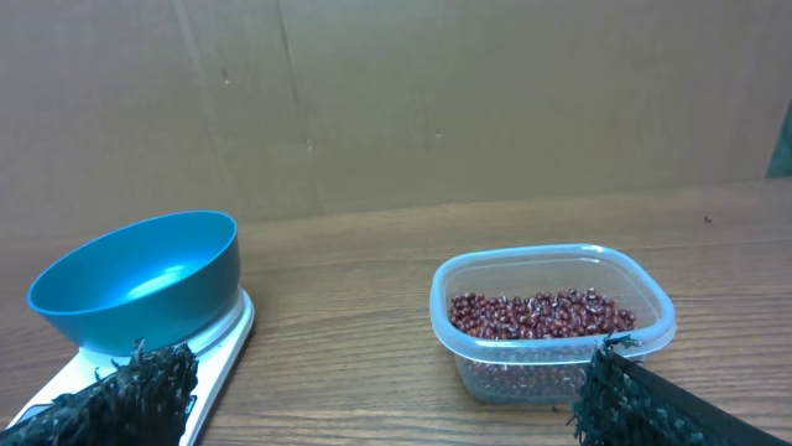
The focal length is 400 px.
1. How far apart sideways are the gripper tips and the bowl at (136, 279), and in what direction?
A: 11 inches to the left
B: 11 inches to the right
A
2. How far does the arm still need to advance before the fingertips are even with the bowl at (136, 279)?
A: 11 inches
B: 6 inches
A
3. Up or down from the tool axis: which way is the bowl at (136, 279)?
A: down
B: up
A
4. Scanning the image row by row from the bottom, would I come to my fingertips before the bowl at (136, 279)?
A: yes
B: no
A
